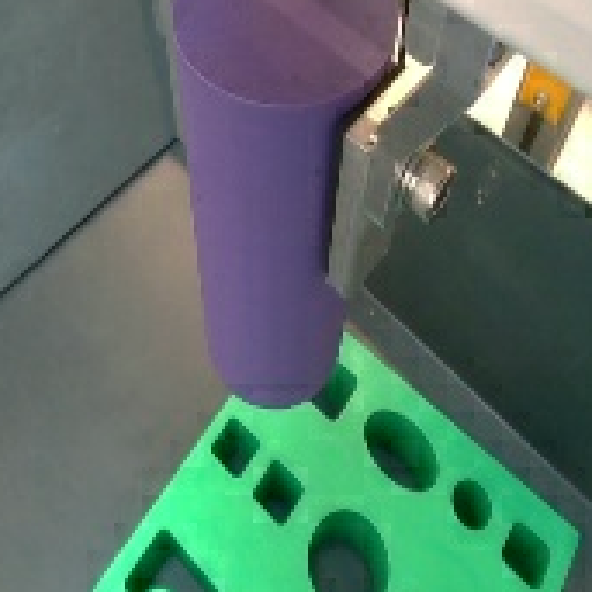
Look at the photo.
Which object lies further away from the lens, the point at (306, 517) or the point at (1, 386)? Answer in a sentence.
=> The point at (1, 386) is deeper.
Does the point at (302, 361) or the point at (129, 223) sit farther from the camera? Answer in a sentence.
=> My answer is the point at (129, 223).
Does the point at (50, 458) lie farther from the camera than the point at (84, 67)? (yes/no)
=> no
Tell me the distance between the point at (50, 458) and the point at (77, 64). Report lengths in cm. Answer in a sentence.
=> They're about 28.5 cm apart.
